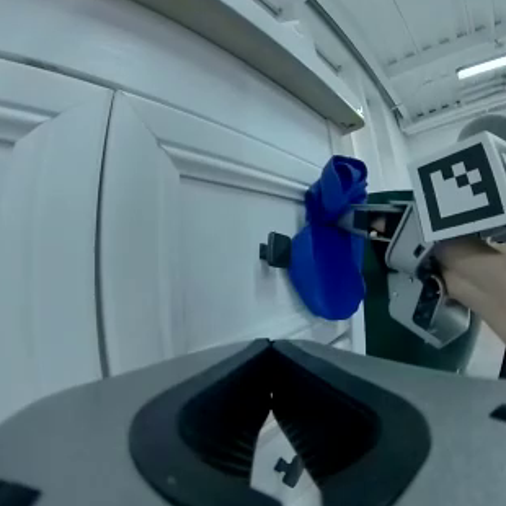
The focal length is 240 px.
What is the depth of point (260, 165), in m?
0.229
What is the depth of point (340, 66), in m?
2.616
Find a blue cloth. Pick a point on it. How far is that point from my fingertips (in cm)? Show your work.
Where the fingertips would meet: pixel (288, 335), depth ≈ 11.0 cm
Blue cloth: pixel (325, 268), depth ≈ 25.1 cm
Ahead = object depth - fingertip depth = 25.1 - 11.0 = 14.1 cm
Right of the fingertips ≈ 4.9 cm
Down from the fingertips ≈ -0.5 cm
Total distance = √(ahead² + right² + down²) = √(14.1² + 4.9² + (-0.5)²) = 14.9 cm
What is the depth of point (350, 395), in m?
0.061
